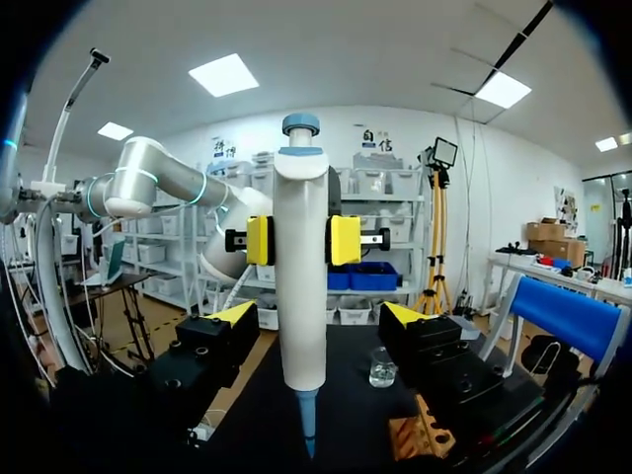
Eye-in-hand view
Say whether the point at (371, 69) sits closer to the lens than the point at (180, 189) does. Return a boolean.
Answer:
false
Distance from camera to the point at (329, 134) minus distance to the point at (225, 293): what is it? Reply in plain English.
Answer:
Estimated 1.0 feet.
Compare the depth of the point at (418, 229) and the point at (257, 132). Which is farther? Reply in plain English.
Answer:
The point at (257, 132).
Please estimate how far the point at (225, 293) lies from the point at (180, 189). Reply in plain English.
Answer:
~6.1 feet
